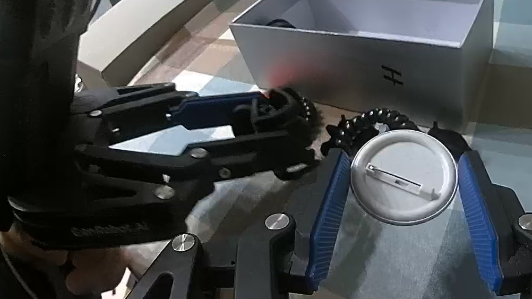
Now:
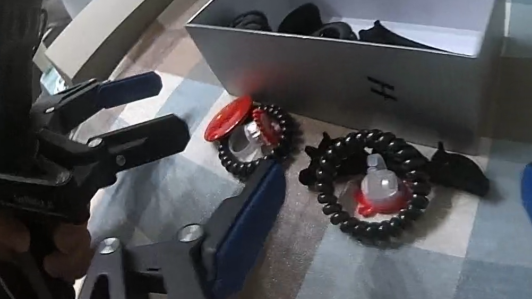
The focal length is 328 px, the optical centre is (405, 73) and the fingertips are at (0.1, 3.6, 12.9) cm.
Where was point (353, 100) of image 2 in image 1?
[368, 86]
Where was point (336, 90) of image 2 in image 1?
[356, 77]
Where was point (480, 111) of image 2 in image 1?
[467, 96]
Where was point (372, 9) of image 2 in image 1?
[383, 23]
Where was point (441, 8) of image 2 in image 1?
[440, 23]
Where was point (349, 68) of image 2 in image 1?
[367, 58]
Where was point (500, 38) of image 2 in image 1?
[488, 49]
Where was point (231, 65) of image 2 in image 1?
[266, 59]
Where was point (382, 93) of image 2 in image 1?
[391, 78]
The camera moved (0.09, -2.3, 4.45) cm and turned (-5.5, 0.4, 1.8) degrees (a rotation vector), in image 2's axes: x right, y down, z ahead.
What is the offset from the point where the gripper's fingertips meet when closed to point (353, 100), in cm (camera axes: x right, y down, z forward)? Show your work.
In image 1: (368, 86)
Lens distortion: small
With the camera's turn undone = (368, 86) rotated by (5.5, -0.4, -1.8) degrees = (366, 56)
Parallax in y = 56 - 100 = -44 px
Pixels from centre = 56 - 73 = -17 px
Depth = (focal length × move down - pixels from centre × move ahead) / parallax = (328 × (-2.3) - (-17) × 4.45) / (-44) = (-754.4 - (-75.65)) / (-44) = -678.75 / (-44) = 15.4 cm
Right of the camera = (x - centre x) × depth / focal length = (353 - 405) × 15.4 / 328 = -2.4 cm
Down from the camera = (y - centre y) × depth / focal length = (100 - 73) × 15.4 / 328 = 1.3 cm
Offset = (right, down, depth) - fingertips = (-2.4, 1.3, 15.4) - (0.1, 3.6, 12.9) = (-2.5, -2.3, 2.5) cm
Is that point where the fingertips would close? no
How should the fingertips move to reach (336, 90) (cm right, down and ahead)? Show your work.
In image 1: (356, 77)
Lens distortion: small
With the camera's turn undone = (356, 77) rotated by (5.5, -0.4, -1.8) degrees = (353, 47)
Parallax in y = 47 - 90 = -43 px
Pixels from centre = 47 - 73 = -26 px
Depth = (focal length × move down - pixels from centre × move ahead) / parallax = (328 × (-2.3) - (-26) × 4.45) / (-43) = (-754.4 - (-115.7)) / (-43) = -638.7 / (-43) = 14.9 cm
Right of the camera = (x - centre x) × depth / focal length = (336 - 405) × 14.9 / 328 = -3.1 cm
Down from the camera = (y - centre y) × depth / focal length = (90 - 73) × 14.9 / 328 = 0.8 cm
Offset = (right, down, depth) - fingertips = (-3.1, 0.8, 14.9) - (0.1, 3.6, 12.9) = (-3.2, -2.8, 2.0) cm
Is that point where the fingertips would close? no
